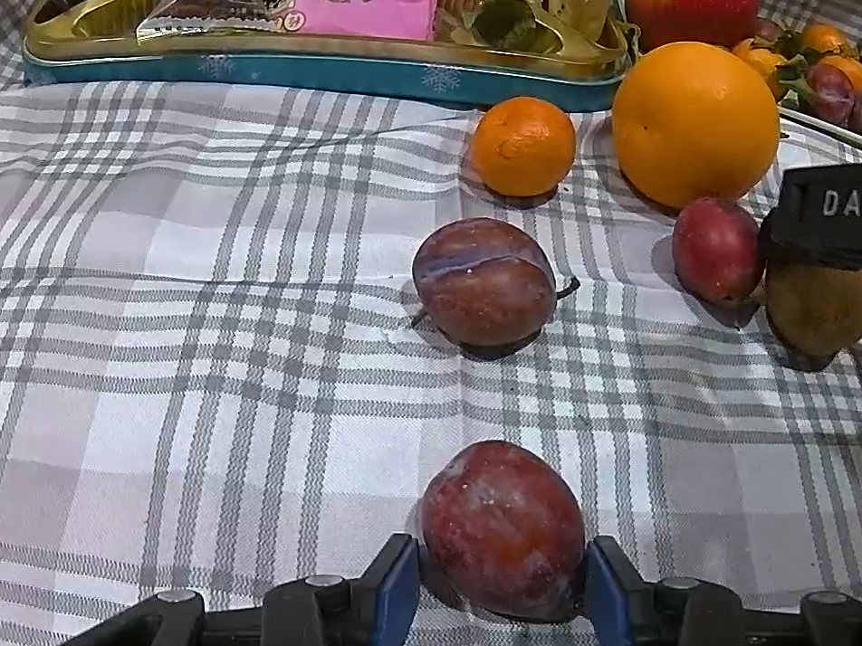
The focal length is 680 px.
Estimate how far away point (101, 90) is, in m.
0.235
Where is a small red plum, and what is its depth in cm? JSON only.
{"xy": [718, 249], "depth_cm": 22.1}
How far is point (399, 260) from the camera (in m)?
0.221
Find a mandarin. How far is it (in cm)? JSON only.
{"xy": [523, 147], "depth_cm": 23.3}
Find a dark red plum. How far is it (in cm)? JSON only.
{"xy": [502, 529], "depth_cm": 13.8}
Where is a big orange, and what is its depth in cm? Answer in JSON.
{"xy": [695, 124], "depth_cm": 23.2}
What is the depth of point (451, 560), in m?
0.141
